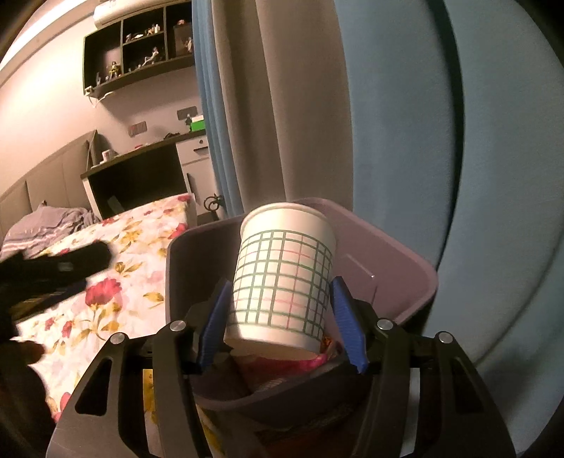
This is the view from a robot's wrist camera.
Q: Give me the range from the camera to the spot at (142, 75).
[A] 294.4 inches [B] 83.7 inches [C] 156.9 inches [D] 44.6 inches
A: [D] 44.6 inches
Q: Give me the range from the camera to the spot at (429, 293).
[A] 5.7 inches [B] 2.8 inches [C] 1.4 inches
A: [A] 5.7 inches
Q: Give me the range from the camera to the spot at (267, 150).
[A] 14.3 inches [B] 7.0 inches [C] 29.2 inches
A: [A] 14.3 inches
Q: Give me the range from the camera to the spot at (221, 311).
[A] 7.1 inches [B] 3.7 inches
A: [B] 3.7 inches
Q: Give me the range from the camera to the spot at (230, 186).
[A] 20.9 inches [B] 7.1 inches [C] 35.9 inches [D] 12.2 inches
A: [A] 20.9 inches
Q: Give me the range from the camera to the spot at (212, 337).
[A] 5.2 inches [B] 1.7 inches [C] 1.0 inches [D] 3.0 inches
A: [D] 3.0 inches
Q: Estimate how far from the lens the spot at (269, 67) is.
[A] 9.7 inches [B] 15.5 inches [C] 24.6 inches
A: [A] 9.7 inches
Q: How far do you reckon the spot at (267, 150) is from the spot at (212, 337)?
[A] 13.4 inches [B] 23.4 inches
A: [A] 13.4 inches
